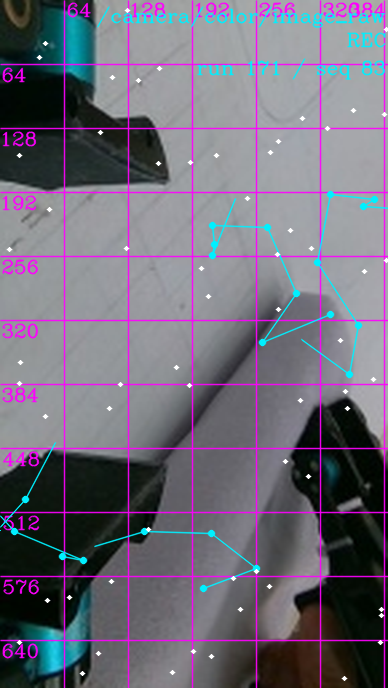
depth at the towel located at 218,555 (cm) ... 22.3
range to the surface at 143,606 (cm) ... 21.0
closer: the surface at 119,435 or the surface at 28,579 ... surface at 28,579
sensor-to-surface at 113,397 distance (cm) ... 21.7
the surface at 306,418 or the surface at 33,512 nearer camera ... surface at 33,512
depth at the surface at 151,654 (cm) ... 20.5
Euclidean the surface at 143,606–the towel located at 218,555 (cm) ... 3.2
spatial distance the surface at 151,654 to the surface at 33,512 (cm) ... 14.1
